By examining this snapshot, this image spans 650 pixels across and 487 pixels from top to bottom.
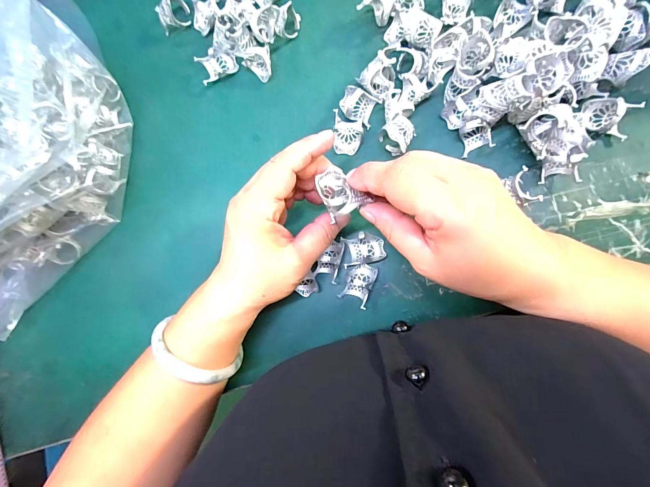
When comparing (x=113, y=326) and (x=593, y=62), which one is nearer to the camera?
(x=593, y=62)

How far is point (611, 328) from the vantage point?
0.178m

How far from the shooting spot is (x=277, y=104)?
29.8 cm

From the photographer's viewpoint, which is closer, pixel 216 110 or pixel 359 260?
pixel 359 260

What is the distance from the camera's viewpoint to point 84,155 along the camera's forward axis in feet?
0.940

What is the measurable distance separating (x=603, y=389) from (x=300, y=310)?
0.200 m

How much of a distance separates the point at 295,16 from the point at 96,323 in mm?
335

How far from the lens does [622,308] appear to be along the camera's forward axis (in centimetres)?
17.9

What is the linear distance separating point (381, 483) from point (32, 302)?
361 mm

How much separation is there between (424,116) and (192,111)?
0.684ft

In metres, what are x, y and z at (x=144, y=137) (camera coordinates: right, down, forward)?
(-0.171, -0.100, 0.313)

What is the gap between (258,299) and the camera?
0.224m

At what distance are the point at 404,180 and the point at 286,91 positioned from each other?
0.180 m

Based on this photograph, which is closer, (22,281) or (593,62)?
(593,62)

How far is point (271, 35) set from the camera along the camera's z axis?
288mm

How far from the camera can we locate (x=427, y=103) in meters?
0.277

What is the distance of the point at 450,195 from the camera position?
16.3 centimetres

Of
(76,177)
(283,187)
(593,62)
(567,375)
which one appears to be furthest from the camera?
(76,177)

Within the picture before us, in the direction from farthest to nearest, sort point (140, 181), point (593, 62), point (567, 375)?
point (140, 181) → point (593, 62) → point (567, 375)

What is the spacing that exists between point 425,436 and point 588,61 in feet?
0.887

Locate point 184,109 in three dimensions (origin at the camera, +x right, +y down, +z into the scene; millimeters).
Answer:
(-131, -125, 308)

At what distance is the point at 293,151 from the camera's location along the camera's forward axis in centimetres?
20.7

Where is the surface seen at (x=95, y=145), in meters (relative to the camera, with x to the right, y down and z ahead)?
(-0.202, -0.086, 0.292)
